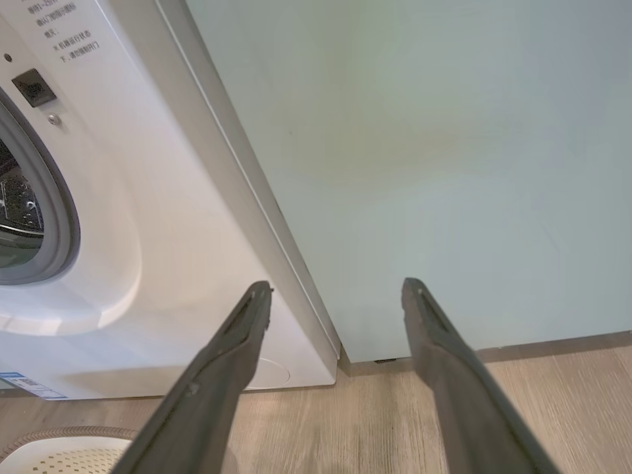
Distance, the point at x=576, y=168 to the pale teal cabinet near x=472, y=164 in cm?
Approx. 7.9 cm.
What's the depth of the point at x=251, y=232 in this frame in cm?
Approx. 28.7 cm.
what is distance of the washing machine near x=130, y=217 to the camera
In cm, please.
Approx. 28.4 cm.
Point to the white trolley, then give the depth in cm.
Not in frame.
